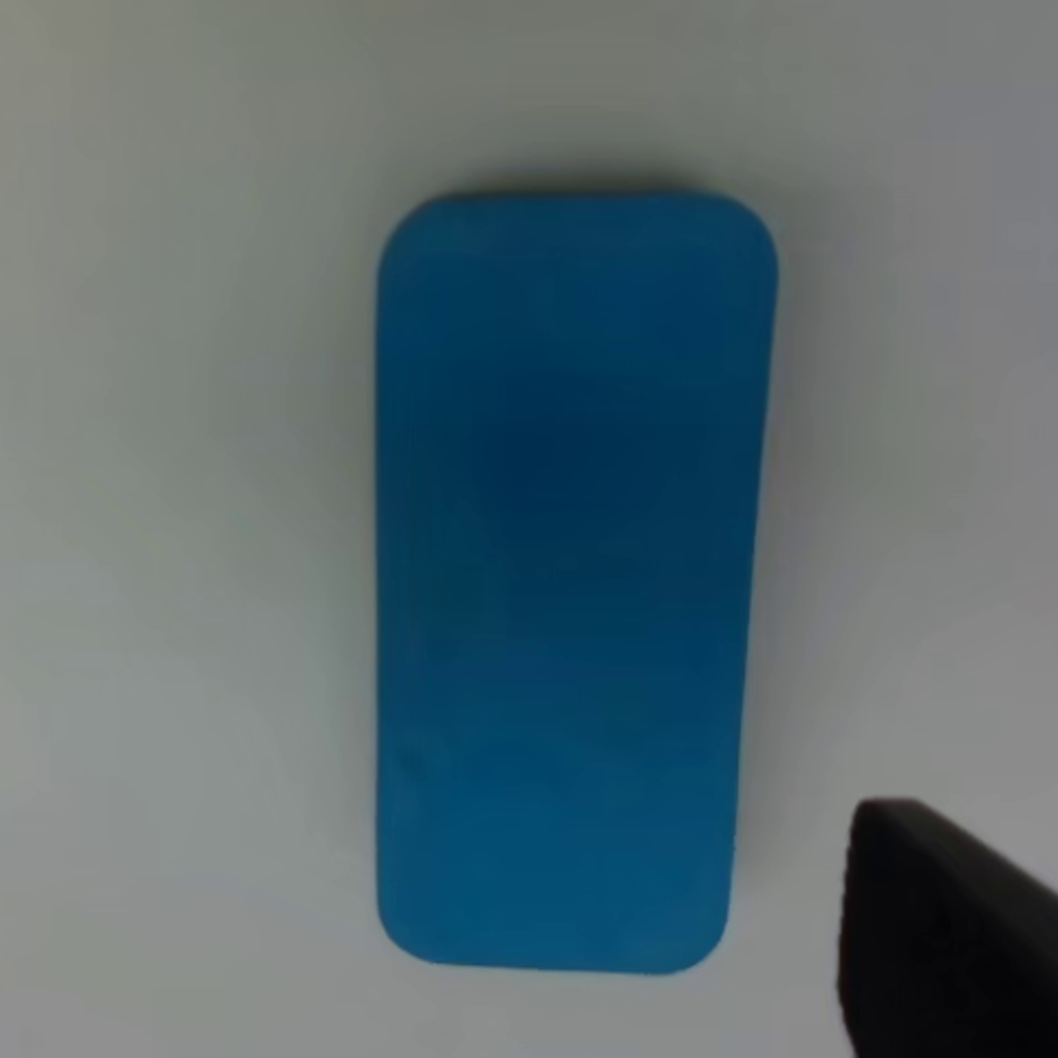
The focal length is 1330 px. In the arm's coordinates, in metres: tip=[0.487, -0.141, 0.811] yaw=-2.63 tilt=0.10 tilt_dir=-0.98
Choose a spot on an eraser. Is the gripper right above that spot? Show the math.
Eraser: pixel (576, 571)
Spot straight below the gripper: (401, 630)
Gap right in the picture ≈ 0.023 m
Gap up in the picture ≈ 0.009 m
Picture right, in the arm's axes = (cos(yaw), sin(yaw)) = (cos(-2.63), sin(-2.63)) = (-0.872, -0.490)
Picture up, in the arm's axes = (-sin(yaw), cos(yaw)) = (0.490, -0.872)
Move = gap right * picture right + gap up * picture up = 0.023 * (-0.872, -0.490) + 0.009 * (0.490, -0.872) = (-0.016, -0.019) m
Goal = tip + move = (0.487, -0.141) + (-0.016, -0.019) = (0.471, -0.160) m
Distance to move = sqrt((-0.016)^2 + (-0.019)^2) = 0.025 m
Lined up (within 0.02 m)? 0.025 >= 0.02, so no
